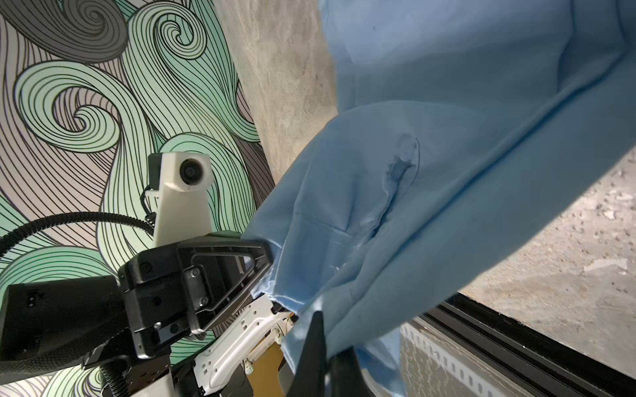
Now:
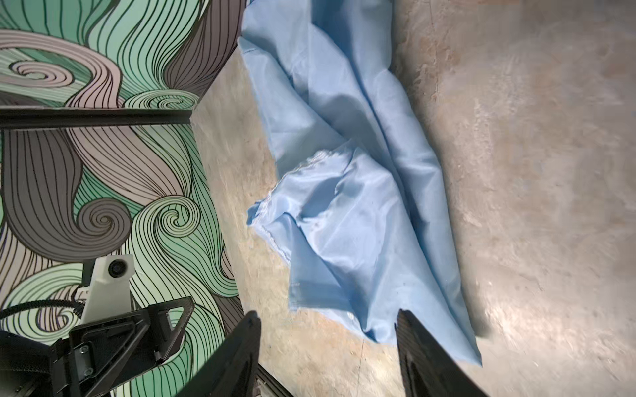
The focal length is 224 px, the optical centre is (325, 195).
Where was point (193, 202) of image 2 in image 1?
[196, 17]
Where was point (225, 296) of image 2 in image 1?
[246, 140]
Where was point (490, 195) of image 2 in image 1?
out of view
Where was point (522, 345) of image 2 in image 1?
out of view
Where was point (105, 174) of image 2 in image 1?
out of view
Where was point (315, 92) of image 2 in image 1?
out of view
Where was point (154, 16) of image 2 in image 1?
out of view
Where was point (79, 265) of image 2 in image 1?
[82, 66]
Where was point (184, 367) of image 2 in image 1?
[211, 198]
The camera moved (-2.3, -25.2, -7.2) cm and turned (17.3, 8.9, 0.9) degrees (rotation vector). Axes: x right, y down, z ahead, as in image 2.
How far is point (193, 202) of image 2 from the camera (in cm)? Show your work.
In image 1: (196, 17)
Lens distortion: small, but non-square pixels can throw off triangulation
Depth by eye ≈ 66.1 cm
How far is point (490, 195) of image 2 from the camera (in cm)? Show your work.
In image 1: out of view, so can't triangulate
Depth by eye ≈ 17.4 cm
